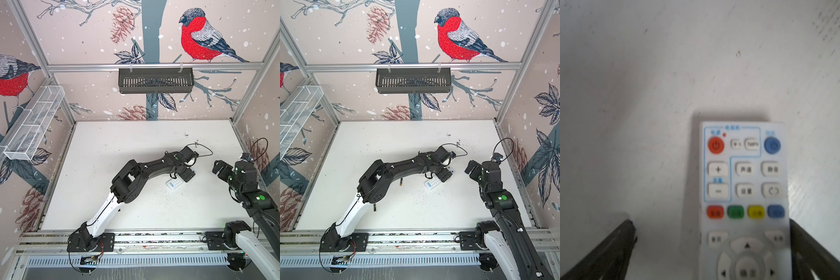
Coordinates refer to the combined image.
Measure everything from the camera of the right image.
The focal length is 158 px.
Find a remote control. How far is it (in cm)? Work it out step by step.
Location: (744, 181)
Edge pixels: (699, 200), (788, 200)
Size in the image = 788 − 699 = 89 px
Physical size ≈ 4.8 cm
Distance from the camera = focal length × physical size / size in the image = 158 × 4.8 / 89 = 8.5 cm
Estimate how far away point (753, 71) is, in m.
0.103
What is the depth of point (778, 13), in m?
0.106
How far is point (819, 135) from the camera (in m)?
0.102
